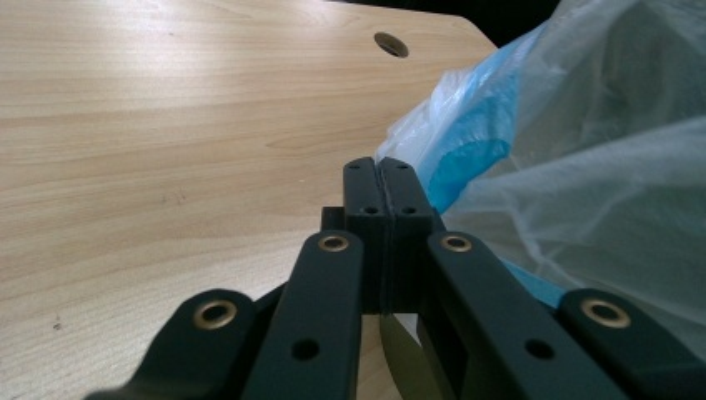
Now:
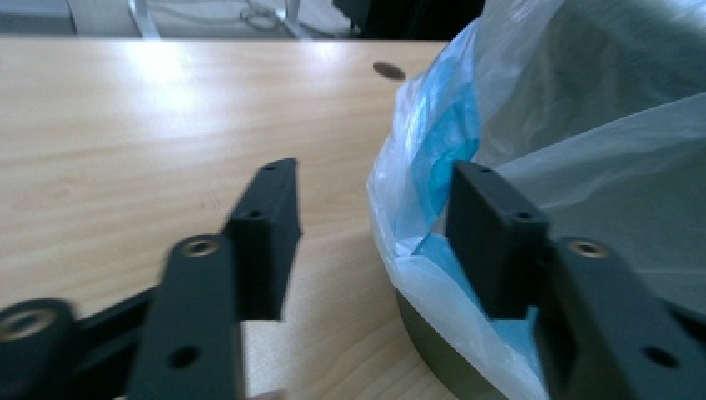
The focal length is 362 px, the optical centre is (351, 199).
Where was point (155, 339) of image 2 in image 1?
on the gripper
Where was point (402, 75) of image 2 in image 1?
[404, 52]
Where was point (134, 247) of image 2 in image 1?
[73, 252]
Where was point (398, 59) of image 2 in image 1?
[401, 31]
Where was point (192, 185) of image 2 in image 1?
[152, 173]
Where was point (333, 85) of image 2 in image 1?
[329, 57]
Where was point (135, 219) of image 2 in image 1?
[78, 214]
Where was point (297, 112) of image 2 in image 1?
[284, 87]
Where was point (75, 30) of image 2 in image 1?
out of view
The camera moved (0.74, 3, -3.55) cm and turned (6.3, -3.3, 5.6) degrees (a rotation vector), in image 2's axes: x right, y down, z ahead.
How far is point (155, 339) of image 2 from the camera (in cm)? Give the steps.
Match in image 1: it moves with the camera, so can't triangulate
Depth ≈ 6.0 cm
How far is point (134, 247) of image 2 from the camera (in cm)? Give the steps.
Match in image 1: (73, 252)
Lens distortion: small
Corrected for the turn = (73, 252) rotated by (-6.3, 3.3, -5.6) degrees = (106, 316)
Parallax in y = 316 - 247 = 69 px
Pixels from centre = 316 - 199 = 117 px
Depth = (focal length · move down - pixels from centre · move ahead) / parallax = (362 · 3 - 117 · (-3.55)) / 69 = (1086 - (-415.35)) / 69 = 1501.35 / 69 = 21.8 cm
